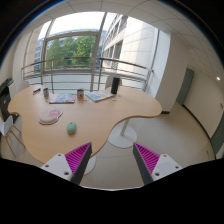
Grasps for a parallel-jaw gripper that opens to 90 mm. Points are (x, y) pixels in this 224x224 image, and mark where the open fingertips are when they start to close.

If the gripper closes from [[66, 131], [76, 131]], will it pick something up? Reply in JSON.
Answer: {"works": true}

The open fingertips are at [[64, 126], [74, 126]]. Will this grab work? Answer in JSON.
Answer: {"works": false, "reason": "finger_hits_object"}

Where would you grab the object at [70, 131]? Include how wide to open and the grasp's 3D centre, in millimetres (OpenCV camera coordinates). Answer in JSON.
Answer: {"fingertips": [[66, 128], [77, 128]], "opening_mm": 79, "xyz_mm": [-258, 108, 511]}

